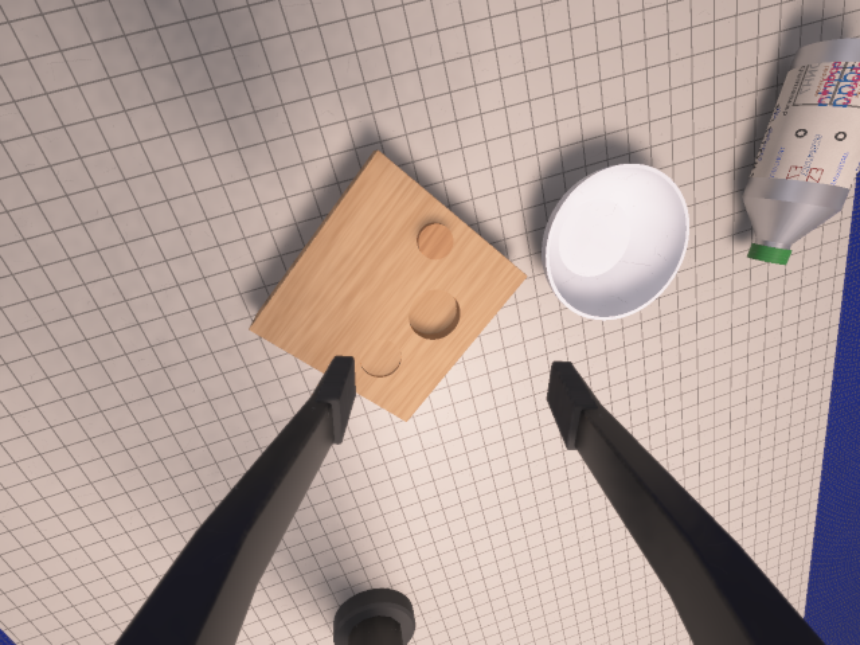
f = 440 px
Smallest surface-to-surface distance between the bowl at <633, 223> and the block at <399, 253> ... 15 millimetres
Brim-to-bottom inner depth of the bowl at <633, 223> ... 37 millimetres
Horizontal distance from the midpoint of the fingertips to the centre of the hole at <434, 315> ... 40 millimetres
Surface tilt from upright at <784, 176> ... 24°
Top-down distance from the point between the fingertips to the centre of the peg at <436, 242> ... 38 millimetres
